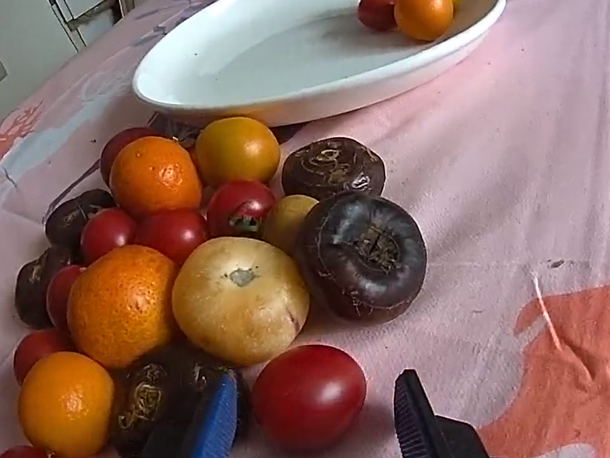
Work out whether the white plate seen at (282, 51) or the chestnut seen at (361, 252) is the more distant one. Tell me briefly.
The white plate, I'd say.
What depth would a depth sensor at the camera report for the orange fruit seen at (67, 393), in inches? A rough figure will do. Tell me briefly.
5 inches.
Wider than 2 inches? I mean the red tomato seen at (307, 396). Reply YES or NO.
NO
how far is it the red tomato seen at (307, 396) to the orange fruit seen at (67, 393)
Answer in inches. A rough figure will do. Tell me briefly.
About 3 inches.
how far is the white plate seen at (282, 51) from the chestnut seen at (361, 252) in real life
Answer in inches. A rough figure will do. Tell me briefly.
Estimated: 9 inches.
